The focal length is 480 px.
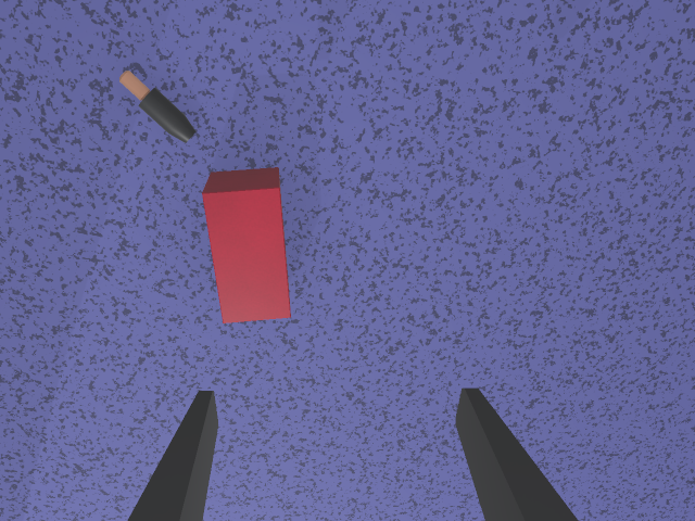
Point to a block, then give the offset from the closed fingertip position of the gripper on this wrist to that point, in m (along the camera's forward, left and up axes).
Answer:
[248, 243], offset (0.029, 0.035, 0.052)

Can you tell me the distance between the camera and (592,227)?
0.23 m

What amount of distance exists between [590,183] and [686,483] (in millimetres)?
236

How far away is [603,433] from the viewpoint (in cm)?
29.8

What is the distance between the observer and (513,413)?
0.28 metres

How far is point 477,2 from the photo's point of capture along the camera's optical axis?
0.18 m

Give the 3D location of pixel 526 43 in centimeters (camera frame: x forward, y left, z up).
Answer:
(19.3, -6.9, 8.5)

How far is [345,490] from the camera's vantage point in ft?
0.95

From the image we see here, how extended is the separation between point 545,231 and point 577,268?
0.094 feet

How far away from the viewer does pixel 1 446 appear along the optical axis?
24.1cm

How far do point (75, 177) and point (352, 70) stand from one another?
0.12 metres

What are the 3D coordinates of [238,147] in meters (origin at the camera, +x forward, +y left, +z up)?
(0.193, 0.045, 0.047)

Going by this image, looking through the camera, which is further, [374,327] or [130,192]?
[374,327]

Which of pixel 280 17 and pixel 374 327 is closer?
pixel 280 17

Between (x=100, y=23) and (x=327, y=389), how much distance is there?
195 mm

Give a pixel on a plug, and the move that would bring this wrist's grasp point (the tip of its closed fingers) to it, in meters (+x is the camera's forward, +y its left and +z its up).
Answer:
(159,107), offset (0.022, 0.067, 0.103)

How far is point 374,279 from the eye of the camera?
0.751 feet

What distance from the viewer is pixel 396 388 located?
0.26 meters
